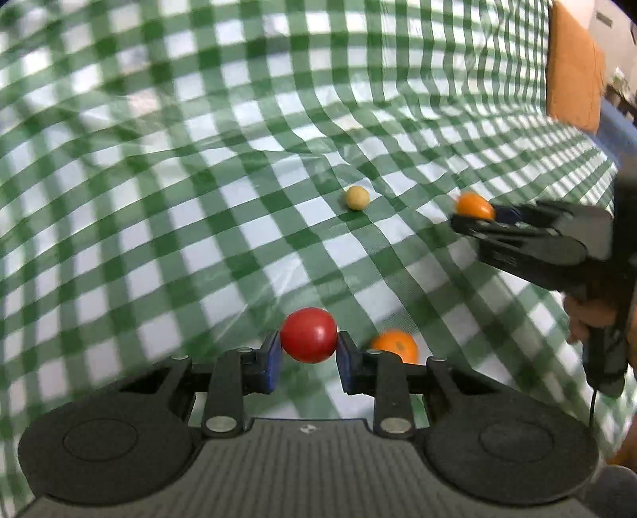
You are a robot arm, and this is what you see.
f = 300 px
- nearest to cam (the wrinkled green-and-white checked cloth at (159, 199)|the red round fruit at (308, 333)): the red round fruit
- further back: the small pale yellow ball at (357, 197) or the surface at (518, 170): the surface at (518, 170)
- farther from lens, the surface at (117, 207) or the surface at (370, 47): the surface at (370, 47)
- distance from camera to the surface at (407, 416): 61 mm
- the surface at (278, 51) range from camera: 308 mm
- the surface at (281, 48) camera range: 307 mm
